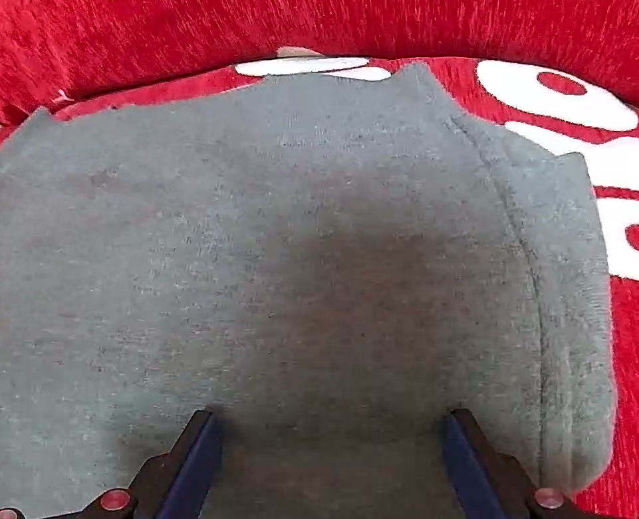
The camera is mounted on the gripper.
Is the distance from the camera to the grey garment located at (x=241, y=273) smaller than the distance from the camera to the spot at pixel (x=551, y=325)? No
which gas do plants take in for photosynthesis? carbon dioxide
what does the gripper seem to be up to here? it looks like it's handling or folding a piece of clothing.
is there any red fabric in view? yes, there's red fabric around the top and right side.
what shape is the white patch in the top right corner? it's a rounded oval with a red spot inside it.
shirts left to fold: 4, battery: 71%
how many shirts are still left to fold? 4 shirts
